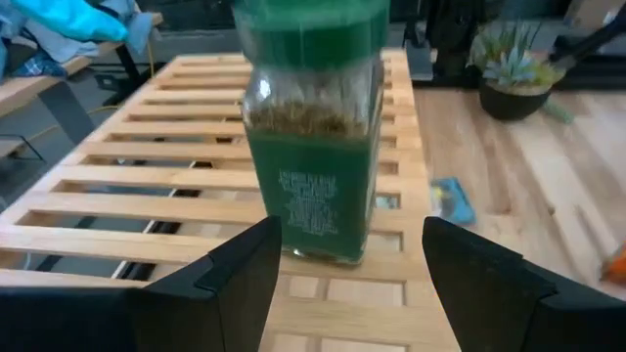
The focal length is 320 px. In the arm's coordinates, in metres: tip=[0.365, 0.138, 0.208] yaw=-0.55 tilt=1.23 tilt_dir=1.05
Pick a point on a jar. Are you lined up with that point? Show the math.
Jar: pixel (311, 138)
Spot straight below the gripper: (350, 302)
Error right in the picture ≈ -0.007 m
Error up in the picture ≈ 0.016 m
Picture right, in the arm's axes = (cos(yaw), sin(yaw)) = (cos(-0.55), sin(-0.55)) = (0.853, -0.523)
Picture up, in the arm's axes = (-sin(yaw), cos(yaw)) = (0.523, 0.853)
Move = error right × picture right + error up × picture up = -0.007 × (0.853, -0.523) + 0.016 × (0.523, 0.853) = (0.002, 0.017) m
New position = tip + move = (0.365, 0.138) + (0.002, 0.017) = (0.367, 0.155) m
Length of the move = √(0.002² + 0.017²) = 0.017 m
Lined up (within 0.02 m)? 0.017 < 0.02, so yes
